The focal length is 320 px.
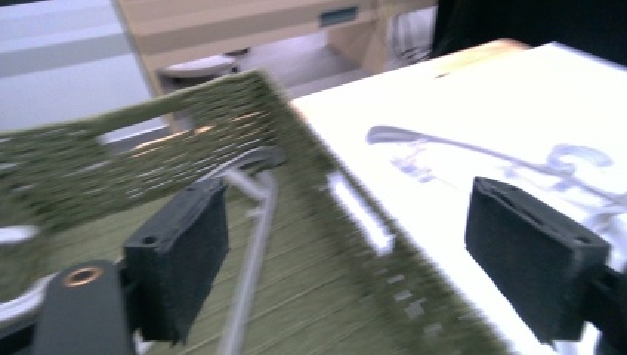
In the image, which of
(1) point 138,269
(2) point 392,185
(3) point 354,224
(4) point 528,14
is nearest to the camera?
(1) point 138,269

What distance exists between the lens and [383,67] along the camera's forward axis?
1.800 m

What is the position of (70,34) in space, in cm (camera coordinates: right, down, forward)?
(-80.8, -47.3, 105.4)

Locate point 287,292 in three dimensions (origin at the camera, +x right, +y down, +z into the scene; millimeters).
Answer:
(-22, 97, 271)

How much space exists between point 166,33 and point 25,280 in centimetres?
119.8

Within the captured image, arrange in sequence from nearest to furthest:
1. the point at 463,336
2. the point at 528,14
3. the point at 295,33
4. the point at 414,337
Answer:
the point at 463,336
the point at 414,337
the point at 528,14
the point at 295,33

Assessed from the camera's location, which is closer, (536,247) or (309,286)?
(536,247)

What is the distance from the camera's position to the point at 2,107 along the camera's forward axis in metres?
1.067

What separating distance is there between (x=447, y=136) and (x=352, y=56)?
5.537 ft

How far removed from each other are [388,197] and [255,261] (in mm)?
160

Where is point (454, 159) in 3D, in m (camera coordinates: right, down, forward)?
(0.175, -0.023, 0.398)

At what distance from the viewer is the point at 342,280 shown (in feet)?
0.909

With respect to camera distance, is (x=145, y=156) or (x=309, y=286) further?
(x=145, y=156)

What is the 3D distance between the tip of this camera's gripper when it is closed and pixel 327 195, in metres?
0.162

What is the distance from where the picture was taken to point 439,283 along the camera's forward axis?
156 millimetres

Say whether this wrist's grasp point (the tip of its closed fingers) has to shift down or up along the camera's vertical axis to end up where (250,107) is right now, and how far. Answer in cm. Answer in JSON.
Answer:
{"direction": "up", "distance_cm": 8.4}

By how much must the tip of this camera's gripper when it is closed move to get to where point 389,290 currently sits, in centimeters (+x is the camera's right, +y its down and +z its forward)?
(4.3, 7.1, 10.8)

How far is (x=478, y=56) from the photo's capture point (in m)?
0.637

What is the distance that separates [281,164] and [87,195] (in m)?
0.201

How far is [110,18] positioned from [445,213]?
1262 mm

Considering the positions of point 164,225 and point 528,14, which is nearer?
point 164,225

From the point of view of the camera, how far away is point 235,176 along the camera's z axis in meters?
0.332

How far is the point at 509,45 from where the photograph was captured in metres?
0.675

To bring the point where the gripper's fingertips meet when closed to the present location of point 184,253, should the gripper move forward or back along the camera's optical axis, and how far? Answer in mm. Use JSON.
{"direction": "back", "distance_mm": 44}

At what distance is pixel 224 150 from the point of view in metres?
0.362

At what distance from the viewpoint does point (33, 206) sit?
11.82 inches

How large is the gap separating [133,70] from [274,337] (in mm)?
1281
